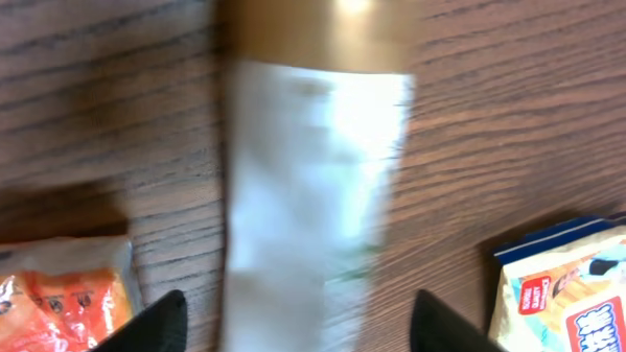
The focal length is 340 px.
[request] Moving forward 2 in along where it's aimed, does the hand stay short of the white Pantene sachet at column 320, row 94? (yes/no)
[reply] yes
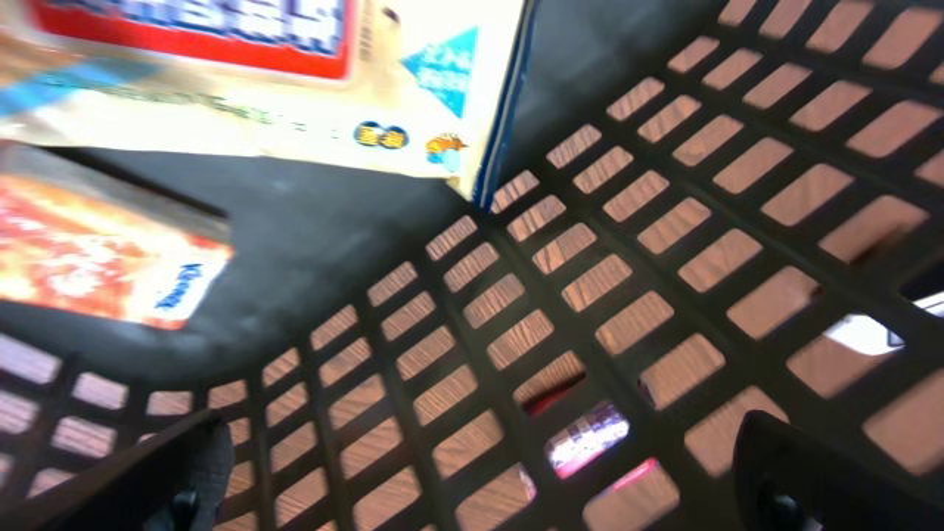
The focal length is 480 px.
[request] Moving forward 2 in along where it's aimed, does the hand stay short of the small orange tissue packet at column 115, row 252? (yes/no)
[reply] yes
